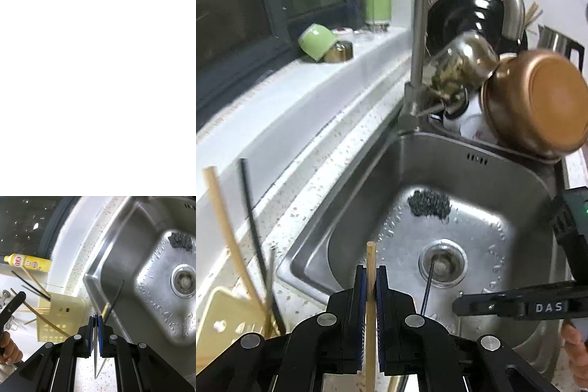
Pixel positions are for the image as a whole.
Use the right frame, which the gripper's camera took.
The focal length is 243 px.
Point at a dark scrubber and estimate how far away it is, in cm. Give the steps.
Position in the image: (429, 204)
Opposite edges: (407, 199), (451, 208)
Size in the image = √((451 - 407)² + (208 - 199)²) = 45 px
True size ≈ 11.2 cm
Depth = focal length · true size / size in the image = 243 · 11.2 / 45 = 60.5 cm
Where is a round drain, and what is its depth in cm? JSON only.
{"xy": [442, 263], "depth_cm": 53.7}
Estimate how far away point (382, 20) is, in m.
0.480
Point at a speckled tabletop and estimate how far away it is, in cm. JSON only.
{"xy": [333, 167], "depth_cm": 41.8}
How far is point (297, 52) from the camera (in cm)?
40.5
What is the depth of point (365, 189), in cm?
43.0
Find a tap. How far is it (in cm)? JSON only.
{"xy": [424, 21], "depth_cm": 30.1}
